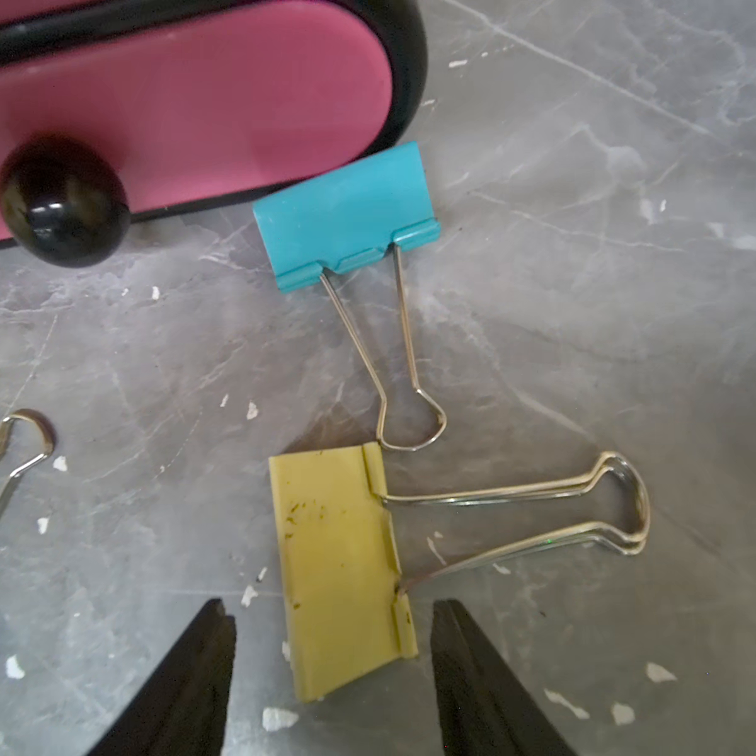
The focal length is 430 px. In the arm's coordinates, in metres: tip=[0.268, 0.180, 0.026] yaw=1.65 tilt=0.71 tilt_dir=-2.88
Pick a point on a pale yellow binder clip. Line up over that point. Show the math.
Pale yellow binder clip: at (343, 584)
Spot straight below the gripper: (329, 617)
Error right in the image ≈ 0.002 m
Error up in the image ≈ 0.006 m
Image right, in the arm's axes = (cos(yaw), sin(yaw)) = (cos(1.65), sin(1.65)) = (-0.079, 0.997)
Image up, in the arm's axes = (-sin(yaw), cos(yaw)) = (-0.997, -0.079)
Move = error right · image right + error up · image up = 0.002 · (-0.079, 0.997) + 0.006 · (-0.997, -0.079) = (-0.006, 0.002) m
Target = tip + move = (0.268, 0.180) + (-0.006, 0.002) = (0.262, 0.182) m
Distance to move = √((-0.006)² + 0.002²) = 0.006 m
Lined up already (within 0.02 m)? 0.006 < 0.02, so yes
